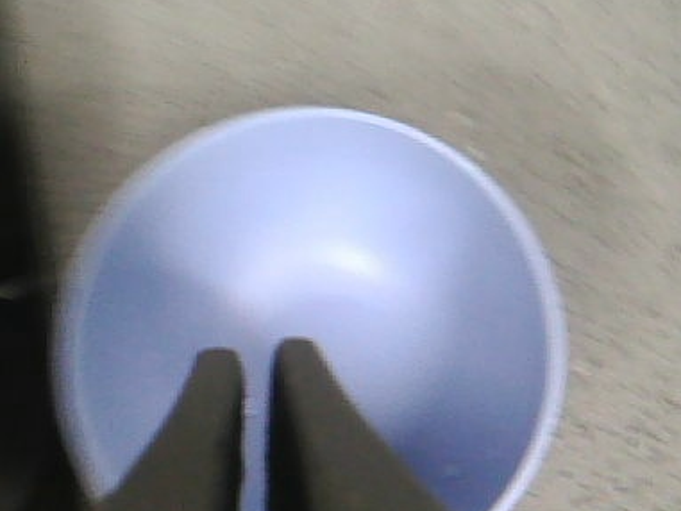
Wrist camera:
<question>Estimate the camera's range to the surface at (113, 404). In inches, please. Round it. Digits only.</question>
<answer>11</answer>
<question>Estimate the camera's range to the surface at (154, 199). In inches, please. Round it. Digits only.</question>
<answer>11</answer>
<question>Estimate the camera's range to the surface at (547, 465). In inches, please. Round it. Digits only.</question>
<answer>12</answer>
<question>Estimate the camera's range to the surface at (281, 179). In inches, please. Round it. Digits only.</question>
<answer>12</answer>
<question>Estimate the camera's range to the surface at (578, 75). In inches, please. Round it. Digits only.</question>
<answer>14</answer>
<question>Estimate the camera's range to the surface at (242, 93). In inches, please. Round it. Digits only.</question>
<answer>15</answer>
